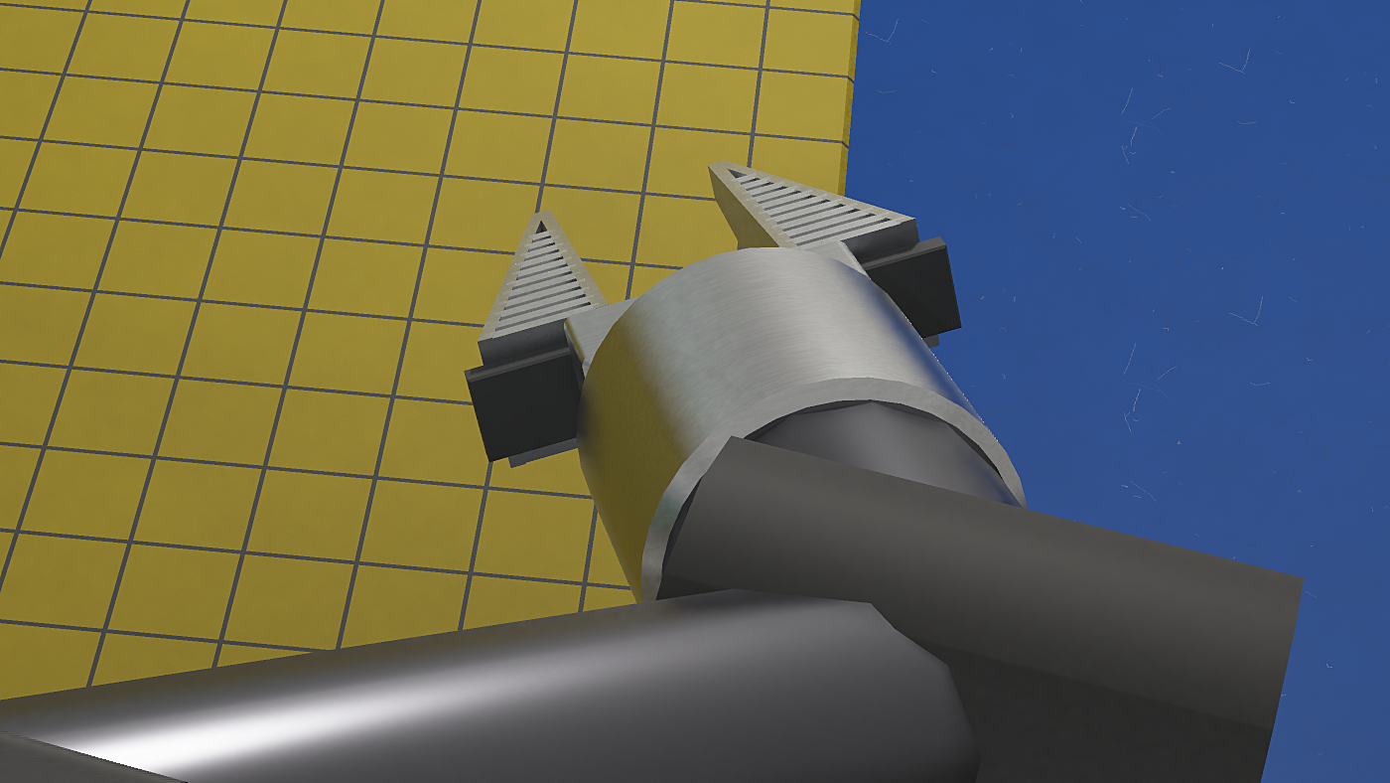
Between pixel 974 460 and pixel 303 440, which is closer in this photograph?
pixel 974 460

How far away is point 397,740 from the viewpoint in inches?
15.11

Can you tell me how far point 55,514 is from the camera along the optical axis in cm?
76.1

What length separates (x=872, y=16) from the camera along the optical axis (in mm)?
2021

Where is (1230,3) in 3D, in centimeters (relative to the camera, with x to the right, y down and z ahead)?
(35.9, -26.0, 204.3)

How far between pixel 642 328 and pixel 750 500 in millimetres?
124

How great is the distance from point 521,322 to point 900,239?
0.08 meters

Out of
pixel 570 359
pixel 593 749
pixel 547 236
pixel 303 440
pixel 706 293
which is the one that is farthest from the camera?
pixel 303 440

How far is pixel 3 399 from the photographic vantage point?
78.7cm

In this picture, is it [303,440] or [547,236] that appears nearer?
[547,236]

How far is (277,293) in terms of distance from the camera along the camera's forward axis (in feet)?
2.68

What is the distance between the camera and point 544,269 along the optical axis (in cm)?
67.4

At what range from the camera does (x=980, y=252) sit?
1.87 metres

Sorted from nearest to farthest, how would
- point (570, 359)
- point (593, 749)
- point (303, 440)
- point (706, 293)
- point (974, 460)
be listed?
point (593, 749)
point (974, 460)
point (706, 293)
point (570, 359)
point (303, 440)

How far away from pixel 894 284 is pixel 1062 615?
0.20m

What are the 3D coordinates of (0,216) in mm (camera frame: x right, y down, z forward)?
(-190, -48, 833)

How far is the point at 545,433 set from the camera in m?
0.64

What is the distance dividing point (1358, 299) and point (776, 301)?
52.87 inches

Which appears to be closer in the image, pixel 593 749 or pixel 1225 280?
pixel 593 749

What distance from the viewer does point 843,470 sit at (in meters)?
0.48

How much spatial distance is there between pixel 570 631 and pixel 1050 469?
1.34 meters

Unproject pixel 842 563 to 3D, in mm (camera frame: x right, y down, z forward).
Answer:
(22, 26, 456)

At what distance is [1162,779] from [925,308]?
221 mm
